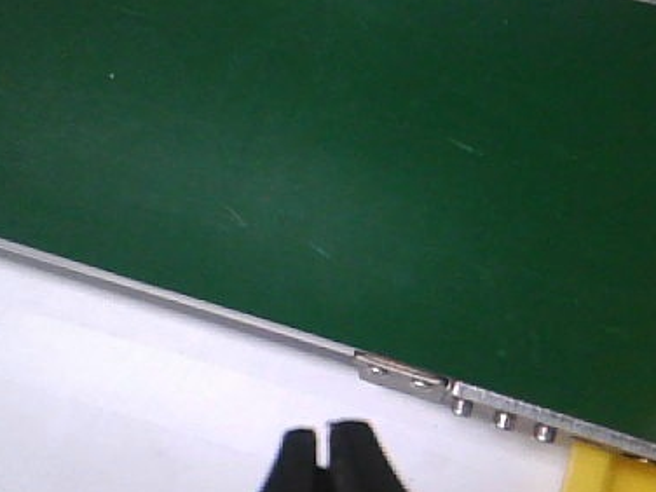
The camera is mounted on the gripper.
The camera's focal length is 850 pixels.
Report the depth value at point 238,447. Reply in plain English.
Depth: 35.4 cm.
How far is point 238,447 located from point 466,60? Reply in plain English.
Roughly 18.0 cm in a straight line.
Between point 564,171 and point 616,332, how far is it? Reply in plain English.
5.7 cm or so.
